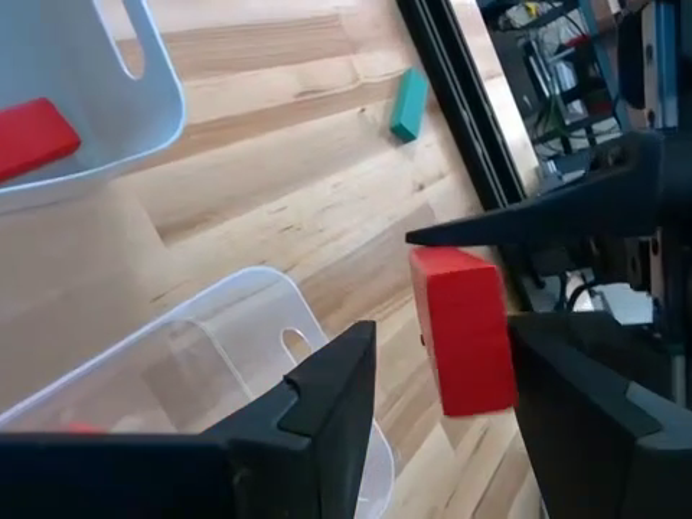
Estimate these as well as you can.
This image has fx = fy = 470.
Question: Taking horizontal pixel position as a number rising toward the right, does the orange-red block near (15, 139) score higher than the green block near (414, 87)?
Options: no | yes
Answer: no

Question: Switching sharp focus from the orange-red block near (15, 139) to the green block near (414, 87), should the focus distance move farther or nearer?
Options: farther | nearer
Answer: farther

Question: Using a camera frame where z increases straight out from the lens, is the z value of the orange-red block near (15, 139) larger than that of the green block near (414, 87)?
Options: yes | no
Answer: no

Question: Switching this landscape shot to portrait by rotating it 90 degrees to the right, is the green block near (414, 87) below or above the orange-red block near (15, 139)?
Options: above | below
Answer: below

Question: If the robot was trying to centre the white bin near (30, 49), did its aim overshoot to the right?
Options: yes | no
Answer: yes

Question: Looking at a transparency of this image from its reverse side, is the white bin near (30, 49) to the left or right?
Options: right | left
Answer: right

